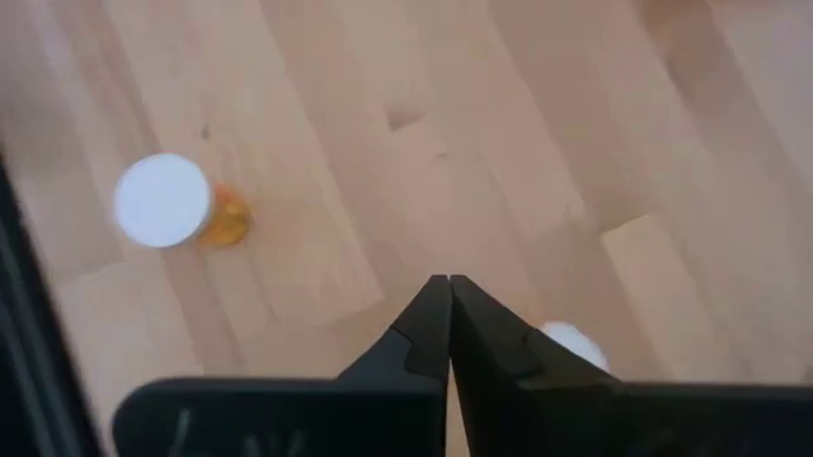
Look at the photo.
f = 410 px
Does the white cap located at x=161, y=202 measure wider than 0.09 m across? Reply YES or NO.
NO
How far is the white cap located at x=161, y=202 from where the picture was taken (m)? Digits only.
0.197
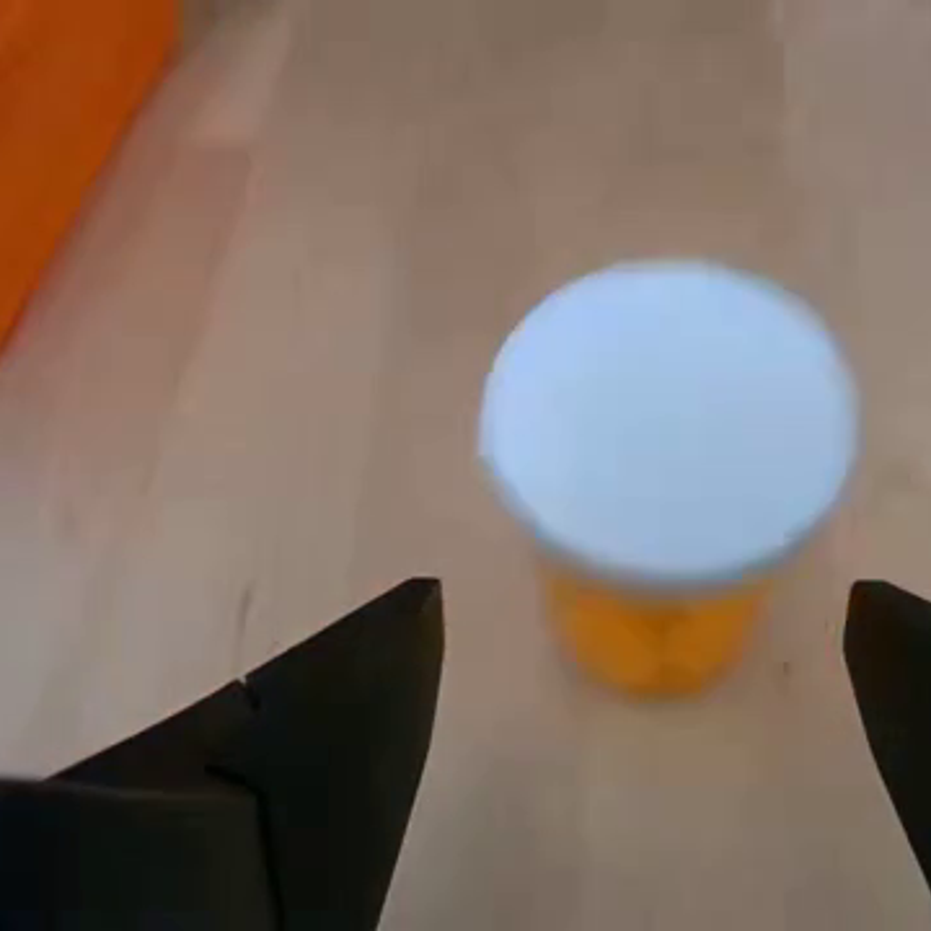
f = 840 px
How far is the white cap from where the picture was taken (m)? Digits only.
0.106
